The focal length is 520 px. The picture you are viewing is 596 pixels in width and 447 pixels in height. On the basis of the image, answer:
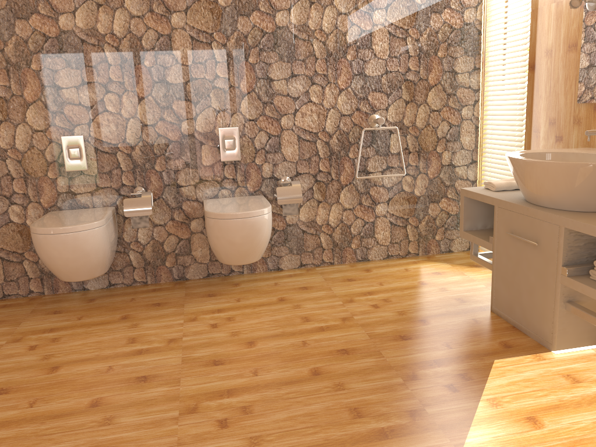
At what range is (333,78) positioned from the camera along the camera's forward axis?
3.14 metres

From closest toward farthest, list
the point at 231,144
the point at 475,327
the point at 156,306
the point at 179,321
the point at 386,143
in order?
the point at 475,327 → the point at 179,321 → the point at 156,306 → the point at 231,144 → the point at 386,143

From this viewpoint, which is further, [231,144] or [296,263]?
[296,263]

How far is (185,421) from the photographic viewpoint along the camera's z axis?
1.77 meters

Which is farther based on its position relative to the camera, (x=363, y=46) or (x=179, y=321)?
(x=363, y=46)

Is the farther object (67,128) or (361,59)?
(361,59)

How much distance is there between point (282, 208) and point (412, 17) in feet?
4.65

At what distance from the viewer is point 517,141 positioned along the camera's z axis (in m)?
3.04

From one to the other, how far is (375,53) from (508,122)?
0.92 m

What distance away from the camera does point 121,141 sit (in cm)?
298

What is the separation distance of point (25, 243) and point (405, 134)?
2.39m

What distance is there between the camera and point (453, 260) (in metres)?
3.40

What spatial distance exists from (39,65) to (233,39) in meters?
1.07

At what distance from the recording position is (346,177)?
3.29m

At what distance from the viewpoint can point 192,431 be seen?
1.71 metres

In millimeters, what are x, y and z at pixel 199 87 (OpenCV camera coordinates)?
(-571, -794, 3003)

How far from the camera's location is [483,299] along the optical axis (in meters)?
2.71

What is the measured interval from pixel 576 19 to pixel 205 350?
2.35 m

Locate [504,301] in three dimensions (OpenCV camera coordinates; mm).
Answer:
(975, 369, 2432)

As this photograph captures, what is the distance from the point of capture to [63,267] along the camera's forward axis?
2653mm

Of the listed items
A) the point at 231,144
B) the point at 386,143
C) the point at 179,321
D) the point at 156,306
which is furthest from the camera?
the point at 386,143

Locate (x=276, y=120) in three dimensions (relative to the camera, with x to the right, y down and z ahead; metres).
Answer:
(-0.13, -0.62, 3.13)

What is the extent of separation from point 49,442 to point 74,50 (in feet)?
6.78
